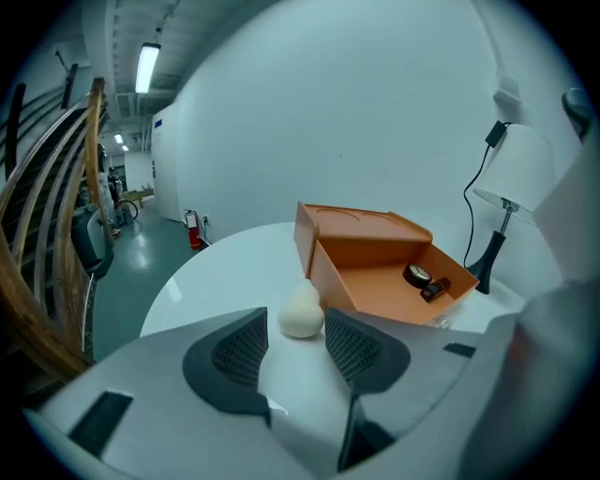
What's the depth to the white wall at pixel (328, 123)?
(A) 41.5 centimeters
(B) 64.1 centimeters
(A)
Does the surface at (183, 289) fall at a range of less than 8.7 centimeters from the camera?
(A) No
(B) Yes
(A)
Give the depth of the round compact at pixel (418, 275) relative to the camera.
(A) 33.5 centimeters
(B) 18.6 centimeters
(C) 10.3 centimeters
(B)
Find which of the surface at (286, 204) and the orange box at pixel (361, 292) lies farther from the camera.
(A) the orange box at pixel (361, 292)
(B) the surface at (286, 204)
(B)
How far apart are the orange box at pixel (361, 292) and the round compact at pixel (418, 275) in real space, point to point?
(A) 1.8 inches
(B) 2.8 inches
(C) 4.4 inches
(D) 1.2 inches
(C)
